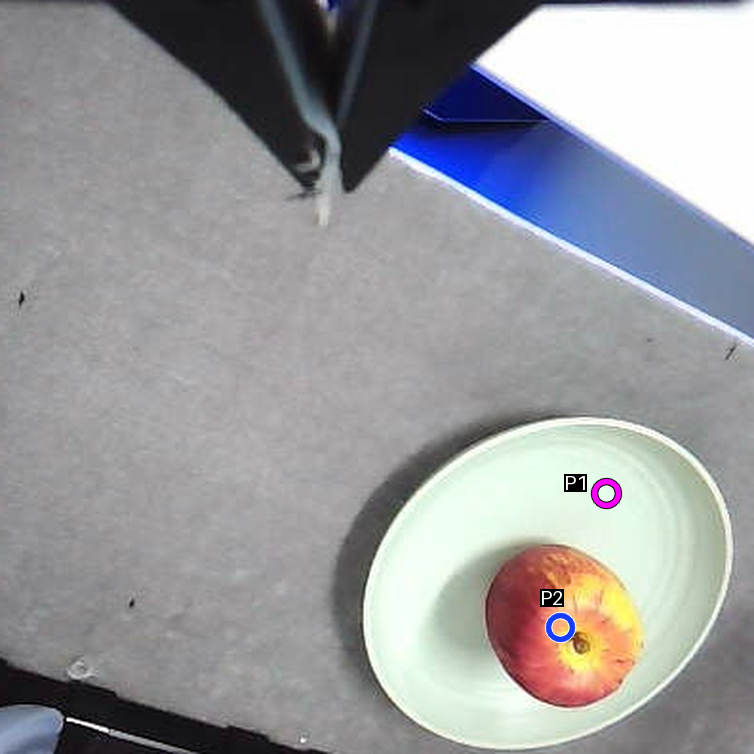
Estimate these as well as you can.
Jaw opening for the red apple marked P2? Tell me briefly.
Close to 2.7 inches.
